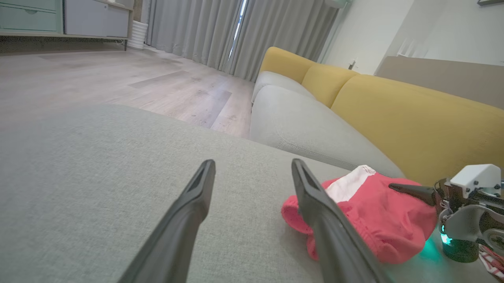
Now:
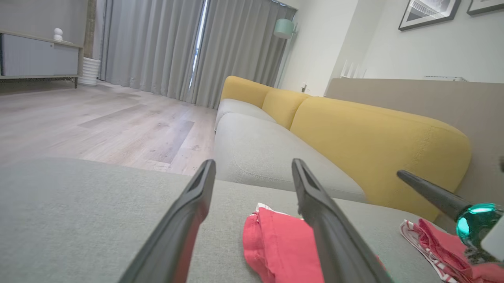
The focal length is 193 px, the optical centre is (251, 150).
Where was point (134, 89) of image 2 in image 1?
[177, 55]
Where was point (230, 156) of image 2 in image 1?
[271, 125]
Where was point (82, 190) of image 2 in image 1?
[150, 132]
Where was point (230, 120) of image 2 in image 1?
[270, 91]
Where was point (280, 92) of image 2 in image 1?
[324, 67]
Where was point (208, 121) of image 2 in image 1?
[245, 93]
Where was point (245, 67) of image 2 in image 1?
[289, 38]
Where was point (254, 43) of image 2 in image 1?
[301, 11]
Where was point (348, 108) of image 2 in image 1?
[403, 90]
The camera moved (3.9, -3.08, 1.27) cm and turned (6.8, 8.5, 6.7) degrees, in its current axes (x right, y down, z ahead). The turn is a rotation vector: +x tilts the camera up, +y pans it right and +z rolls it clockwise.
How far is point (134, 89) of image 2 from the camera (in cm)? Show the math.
Same point in image 1: (177, 55)
Lens distortion: small
With the camera's turn undone = (177, 55) rotated by (-6.8, -8.5, -6.7) degrees = (137, 87)
Disparity in x = 137 - 134 = 3 px, too small to triangulate
Depth by eye ≈ 323.5 cm
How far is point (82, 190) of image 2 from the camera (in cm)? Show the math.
Same point in image 1: (150, 132)
Lens distortion: too large to triangulate
Depth by eye ≈ 28.2 cm
